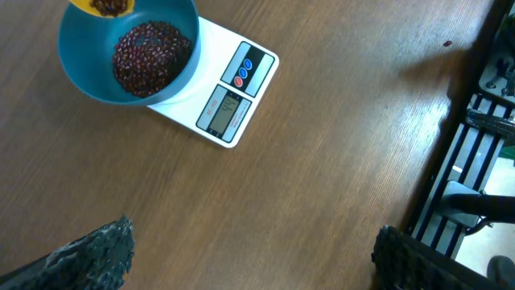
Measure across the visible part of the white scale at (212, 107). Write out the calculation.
Actual size: about 15.2 cm
Edge pixels: (191, 129), (240, 36)
Size in the image = sqrt((240 - 191)^2 + (129 - 36)^2) = 105 px
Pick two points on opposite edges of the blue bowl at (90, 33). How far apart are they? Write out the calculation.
Actual size: about 16.4 cm
Edge pixels: (59, 52), (199, 52)
Size in the image = 199 - 59 = 140 px
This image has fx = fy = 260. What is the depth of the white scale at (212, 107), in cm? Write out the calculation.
Distance = focal length * actual size / size in the image = 260 * 15.2 / 105 = 37.6 cm
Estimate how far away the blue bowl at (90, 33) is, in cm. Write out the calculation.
Distance = focal length * actual size / size in the image = 260 * 16.4 / 140 = 30.5 cm
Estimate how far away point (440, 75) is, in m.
0.38
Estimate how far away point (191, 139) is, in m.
0.38
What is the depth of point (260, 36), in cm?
40.1
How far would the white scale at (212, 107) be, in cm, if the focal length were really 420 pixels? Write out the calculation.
Distance = focal length * actual size / size in the image = 420 * 15.2 / 105 = 60.8 cm
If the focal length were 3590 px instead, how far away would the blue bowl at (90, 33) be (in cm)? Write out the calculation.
Distance = focal length * actual size / size in the image = 3590 * 16.4 / 140 = 420.5 cm
